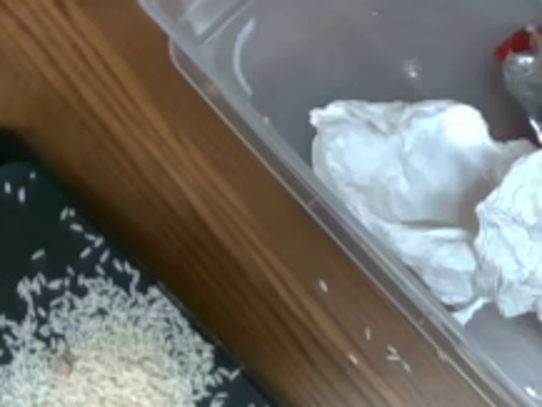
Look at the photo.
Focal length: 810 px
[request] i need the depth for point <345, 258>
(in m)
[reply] About 0.431 meters.
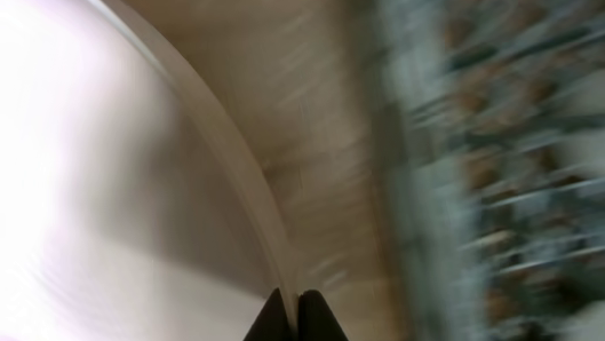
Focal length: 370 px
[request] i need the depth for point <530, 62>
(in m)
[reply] About 0.273 meters.
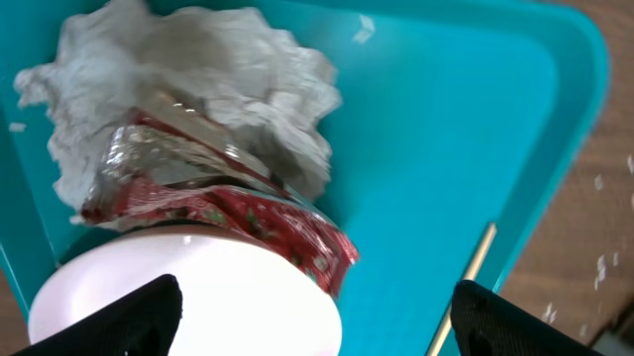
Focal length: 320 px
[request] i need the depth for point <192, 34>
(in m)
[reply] About 0.130 meters.
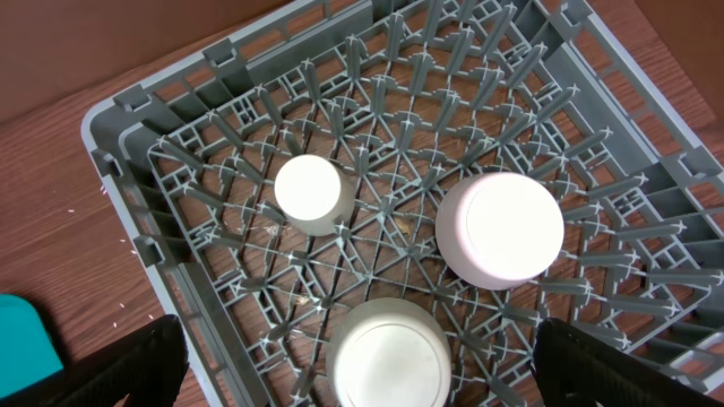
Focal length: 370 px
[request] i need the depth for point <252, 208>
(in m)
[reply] About 0.423 meters.
